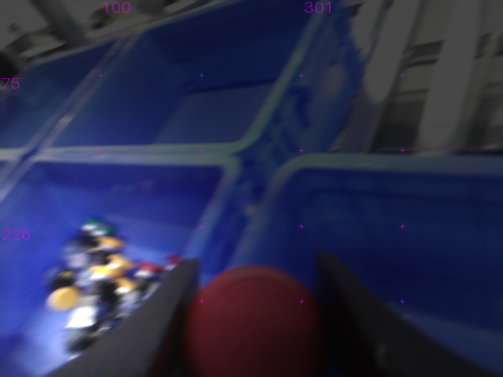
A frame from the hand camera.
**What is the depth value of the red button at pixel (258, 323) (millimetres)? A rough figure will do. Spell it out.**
ninety-six millimetres

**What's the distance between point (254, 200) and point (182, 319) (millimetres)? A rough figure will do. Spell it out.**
three hundred five millimetres

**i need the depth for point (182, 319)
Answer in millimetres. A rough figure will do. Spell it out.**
ninety-four millimetres

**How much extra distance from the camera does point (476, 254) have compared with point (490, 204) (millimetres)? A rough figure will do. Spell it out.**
fifty-seven millimetres

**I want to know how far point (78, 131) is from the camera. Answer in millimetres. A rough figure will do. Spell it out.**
six hundred sixty-three millimetres

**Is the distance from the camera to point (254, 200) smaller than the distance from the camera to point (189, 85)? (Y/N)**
Y

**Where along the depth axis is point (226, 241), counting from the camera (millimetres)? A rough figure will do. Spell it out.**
three hundred fifty millimetres

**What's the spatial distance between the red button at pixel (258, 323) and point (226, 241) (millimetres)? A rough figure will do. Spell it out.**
two hundred fifty-six millimetres

